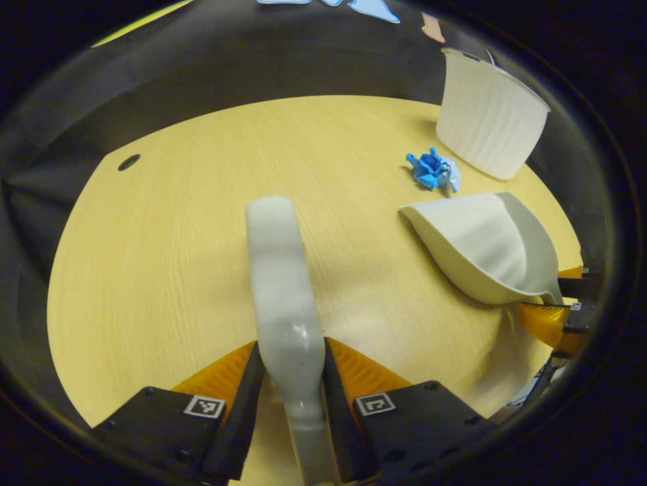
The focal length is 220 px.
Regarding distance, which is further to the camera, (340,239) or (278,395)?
(340,239)

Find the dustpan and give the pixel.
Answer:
(484,243)

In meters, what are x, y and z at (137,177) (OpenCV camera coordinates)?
(-0.306, -0.131, 0.251)

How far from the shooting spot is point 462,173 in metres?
0.286

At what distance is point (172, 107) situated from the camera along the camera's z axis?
0.330m

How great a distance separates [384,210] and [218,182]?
0.201 metres

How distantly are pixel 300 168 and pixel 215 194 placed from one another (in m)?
0.111

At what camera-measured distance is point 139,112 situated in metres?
0.291

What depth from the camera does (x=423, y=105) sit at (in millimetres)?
480

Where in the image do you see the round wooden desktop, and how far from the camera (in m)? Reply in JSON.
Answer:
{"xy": [161, 257], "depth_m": 0.178}

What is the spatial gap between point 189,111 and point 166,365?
577mm

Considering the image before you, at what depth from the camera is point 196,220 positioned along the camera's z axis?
0.206 meters

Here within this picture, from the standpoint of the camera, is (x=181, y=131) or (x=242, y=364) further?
(x=181, y=131)

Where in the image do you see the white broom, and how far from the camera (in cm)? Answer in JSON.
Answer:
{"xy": [277, 257], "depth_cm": 13.2}

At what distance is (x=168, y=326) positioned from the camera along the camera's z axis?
14.1 centimetres

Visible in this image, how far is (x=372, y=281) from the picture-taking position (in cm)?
18.2

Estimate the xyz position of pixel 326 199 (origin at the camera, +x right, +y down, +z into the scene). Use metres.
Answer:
(0.004, -0.053, 0.231)

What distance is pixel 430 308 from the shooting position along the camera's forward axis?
0.555 ft

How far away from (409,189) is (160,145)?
0.461 metres

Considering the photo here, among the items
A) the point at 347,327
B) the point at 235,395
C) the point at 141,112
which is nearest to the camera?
the point at 235,395
